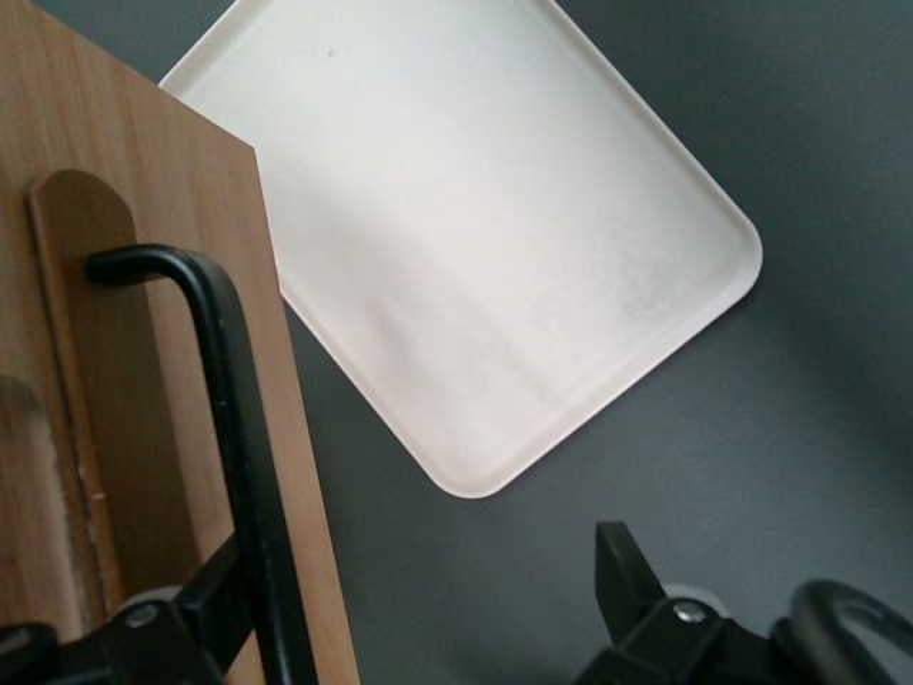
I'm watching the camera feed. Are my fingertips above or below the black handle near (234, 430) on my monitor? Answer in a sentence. In the picture, the fingertips are below the black handle near (234, 430).
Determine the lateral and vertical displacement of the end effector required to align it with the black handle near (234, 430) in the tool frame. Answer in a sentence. The horizontal and vertical correction to target the black handle near (234, 430) is 4.2 cm to the left and 3.7 cm up.
